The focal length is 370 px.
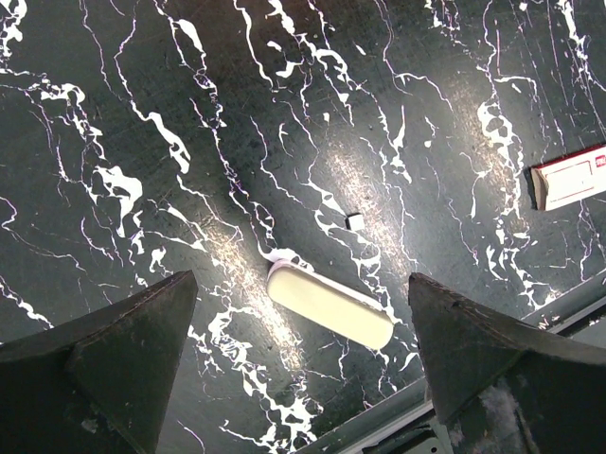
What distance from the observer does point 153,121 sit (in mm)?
288

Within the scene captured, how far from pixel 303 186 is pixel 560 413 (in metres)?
0.262

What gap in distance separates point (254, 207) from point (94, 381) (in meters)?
0.236

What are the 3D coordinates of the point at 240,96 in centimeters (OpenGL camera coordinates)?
(-5.0, 10.6, -29.2)

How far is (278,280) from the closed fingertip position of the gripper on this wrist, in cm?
13.6

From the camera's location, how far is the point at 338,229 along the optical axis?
12.59 inches

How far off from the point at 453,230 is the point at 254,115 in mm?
200

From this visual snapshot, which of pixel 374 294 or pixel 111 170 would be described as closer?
pixel 111 170

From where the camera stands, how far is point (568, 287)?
35.5 centimetres

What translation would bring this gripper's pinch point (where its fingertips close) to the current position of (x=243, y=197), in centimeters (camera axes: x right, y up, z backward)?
(-4.8, 4.7, -15.7)

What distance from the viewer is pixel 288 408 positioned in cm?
34.4

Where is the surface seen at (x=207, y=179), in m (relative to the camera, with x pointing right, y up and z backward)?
(-0.079, 0.042, -0.301)

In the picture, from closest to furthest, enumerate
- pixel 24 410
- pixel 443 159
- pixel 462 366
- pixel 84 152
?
pixel 24 410 → pixel 462 366 → pixel 84 152 → pixel 443 159

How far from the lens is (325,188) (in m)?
0.312

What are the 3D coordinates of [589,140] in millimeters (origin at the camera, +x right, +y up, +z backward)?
(259, 82, -331)

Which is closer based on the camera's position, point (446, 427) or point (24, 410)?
point (24, 410)

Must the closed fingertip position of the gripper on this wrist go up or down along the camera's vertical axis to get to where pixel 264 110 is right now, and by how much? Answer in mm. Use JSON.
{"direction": "up", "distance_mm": 116}

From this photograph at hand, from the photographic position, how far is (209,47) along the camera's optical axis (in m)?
0.284

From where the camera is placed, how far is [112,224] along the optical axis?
298 mm

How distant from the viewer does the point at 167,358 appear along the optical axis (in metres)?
0.120

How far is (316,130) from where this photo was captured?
0.304 metres

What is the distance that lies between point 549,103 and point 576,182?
7.4 centimetres

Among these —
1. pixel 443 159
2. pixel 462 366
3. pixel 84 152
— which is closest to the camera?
pixel 462 366

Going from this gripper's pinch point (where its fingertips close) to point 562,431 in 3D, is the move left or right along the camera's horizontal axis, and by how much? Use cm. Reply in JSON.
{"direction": "right", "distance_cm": 4.6}

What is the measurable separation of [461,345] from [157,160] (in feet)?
0.876

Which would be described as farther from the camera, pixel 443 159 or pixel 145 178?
pixel 443 159

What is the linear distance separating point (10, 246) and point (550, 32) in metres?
0.480
